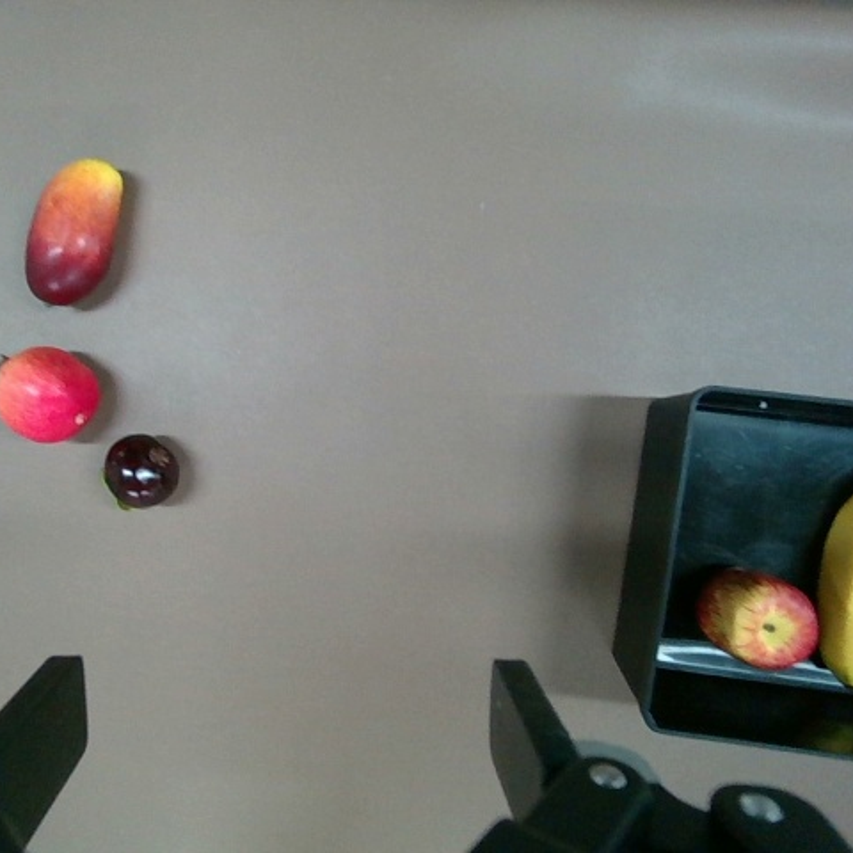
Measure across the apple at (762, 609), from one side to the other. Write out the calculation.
Real span ≈ 6.7 cm
Edge pixels: (739, 658), (779, 577)
Apparent span = √((779 − 739)² + (658 − 577)²) = 90 px
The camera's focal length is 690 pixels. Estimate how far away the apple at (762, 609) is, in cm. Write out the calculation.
Depth = focal length × real span / apparent span = 690 × 6.7 / 90 = 51.4 cm
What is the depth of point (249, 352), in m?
0.580
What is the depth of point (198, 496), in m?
0.595
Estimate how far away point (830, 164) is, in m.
0.530
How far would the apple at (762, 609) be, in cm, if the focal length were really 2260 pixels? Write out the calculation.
Depth = focal length × real span / apparent span = 2260 × 6.7 / 90 = 168.2 cm
